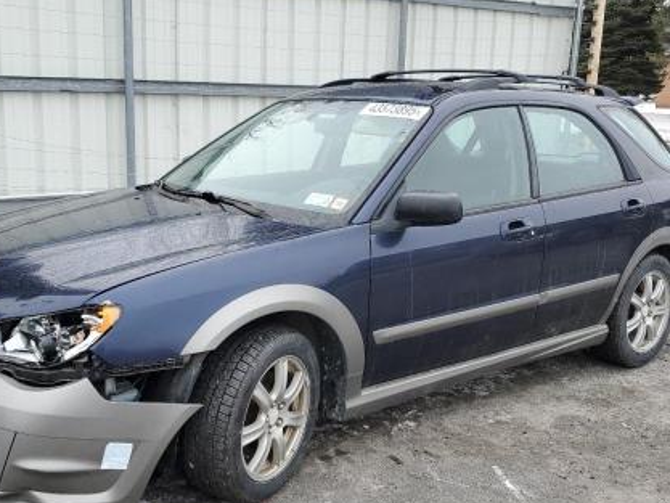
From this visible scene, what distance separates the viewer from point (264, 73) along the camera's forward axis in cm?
897

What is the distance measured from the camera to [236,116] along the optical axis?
8878mm

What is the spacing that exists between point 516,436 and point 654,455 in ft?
2.05

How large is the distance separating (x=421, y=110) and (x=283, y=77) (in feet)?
17.6

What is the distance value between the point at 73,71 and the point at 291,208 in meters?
4.79

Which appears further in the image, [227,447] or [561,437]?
[561,437]

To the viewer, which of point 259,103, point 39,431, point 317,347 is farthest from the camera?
point 259,103

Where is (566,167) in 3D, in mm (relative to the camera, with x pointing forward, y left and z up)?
(4579, -1223, 440)

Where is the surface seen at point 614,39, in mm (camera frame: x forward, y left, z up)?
(29030, -9271, 7031)

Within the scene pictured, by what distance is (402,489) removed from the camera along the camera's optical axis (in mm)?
3498

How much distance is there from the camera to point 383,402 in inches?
146

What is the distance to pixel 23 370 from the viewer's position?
2.73 metres

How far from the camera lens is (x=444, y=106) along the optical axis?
4.02 meters

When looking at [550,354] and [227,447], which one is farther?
[550,354]

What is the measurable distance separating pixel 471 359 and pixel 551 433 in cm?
56

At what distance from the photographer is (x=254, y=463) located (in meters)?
3.23

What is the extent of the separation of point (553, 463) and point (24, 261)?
246cm

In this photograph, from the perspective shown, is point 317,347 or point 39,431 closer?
point 39,431

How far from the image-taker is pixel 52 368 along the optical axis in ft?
8.95

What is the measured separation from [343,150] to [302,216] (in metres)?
0.60

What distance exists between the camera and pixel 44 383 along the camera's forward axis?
2723mm

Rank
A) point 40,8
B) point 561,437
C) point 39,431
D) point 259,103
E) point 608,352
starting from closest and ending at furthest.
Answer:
point 39,431, point 561,437, point 608,352, point 40,8, point 259,103

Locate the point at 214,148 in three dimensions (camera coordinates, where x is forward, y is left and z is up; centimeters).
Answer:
(460, 66, 56)
